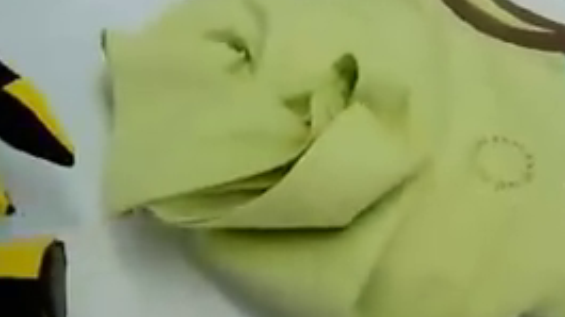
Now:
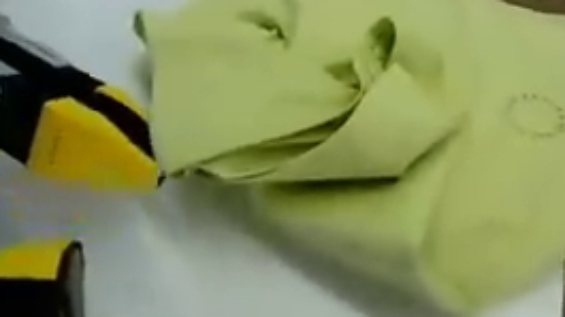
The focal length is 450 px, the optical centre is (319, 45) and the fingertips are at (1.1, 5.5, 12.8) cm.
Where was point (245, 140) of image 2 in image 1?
[194, 182]
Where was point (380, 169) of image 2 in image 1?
[324, 219]
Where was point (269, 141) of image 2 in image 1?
[218, 185]
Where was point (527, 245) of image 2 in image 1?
[476, 305]
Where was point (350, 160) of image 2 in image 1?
[293, 208]
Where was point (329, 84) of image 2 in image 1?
[285, 120]
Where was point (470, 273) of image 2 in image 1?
out of view
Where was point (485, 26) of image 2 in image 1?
[461, 59]
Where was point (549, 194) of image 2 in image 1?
[503, 252]
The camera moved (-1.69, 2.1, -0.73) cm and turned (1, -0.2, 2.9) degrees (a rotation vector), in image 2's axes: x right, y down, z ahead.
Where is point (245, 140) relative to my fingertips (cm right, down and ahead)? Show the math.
In image 1: (194, 182)
Lens distortion: too large to triangulate
Estimated depth: about 17.0 cm
Right of the camera: about -2.9 cm
Down from the camera: about 3.7 cm
Offset = (right, down, depth) - fingertips = (-2.9, 3.7, 17.0) - (1.1, 5.5, 12.8) = (-4.0, -1.8, 4.2) cm
Between the fingers? no
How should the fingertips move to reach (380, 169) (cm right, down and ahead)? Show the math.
In image 1: (324, 219)
Lens distortion: too large to triangulate
Estimated depth: about 16.9 cm
Right of the camera: about 2.4 cm
Down from the camera: about 4.8 cm
Offset = (right, down, depth) - fingertips = (2.4, 4.8, 16.9) - (1.1, 5.5, 12.8) = (1.3, -0.7, 4.1) cm
Between the fingers? no
